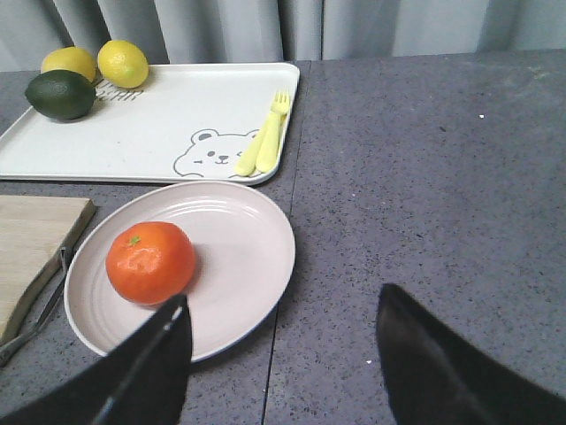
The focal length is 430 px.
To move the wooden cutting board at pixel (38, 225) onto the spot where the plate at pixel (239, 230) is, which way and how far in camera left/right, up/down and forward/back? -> 20.7 cm to the right, 0.4 cm down, 2.4 cm back
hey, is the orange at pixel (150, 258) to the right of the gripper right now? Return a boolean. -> false
